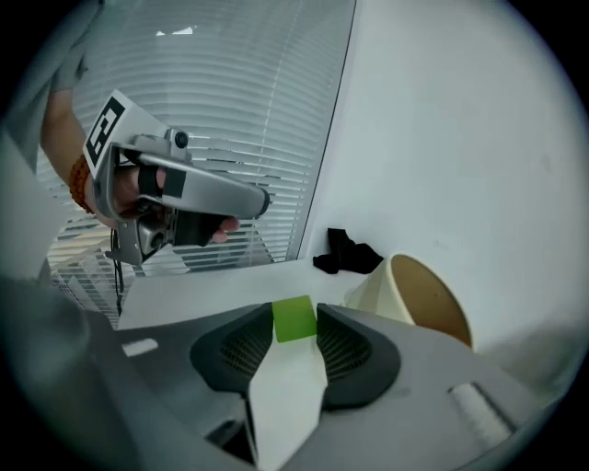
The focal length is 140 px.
camera-nearest of the green toy block and point <220, 170>: the green toy block
measured depth of the black cloth: 49.5 cm
cream round container (x, y): <418, 296>
